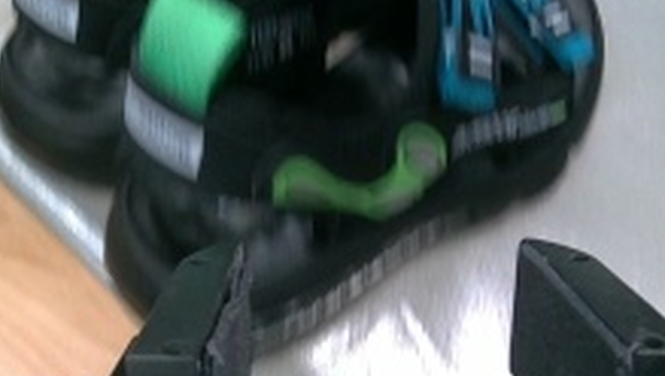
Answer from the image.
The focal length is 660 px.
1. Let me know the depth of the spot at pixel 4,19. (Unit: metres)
0.261 metres
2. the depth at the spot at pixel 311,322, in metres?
0.197 metres
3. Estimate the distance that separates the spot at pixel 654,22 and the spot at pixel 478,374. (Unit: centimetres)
15.8 centimetres
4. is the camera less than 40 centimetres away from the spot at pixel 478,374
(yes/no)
yes
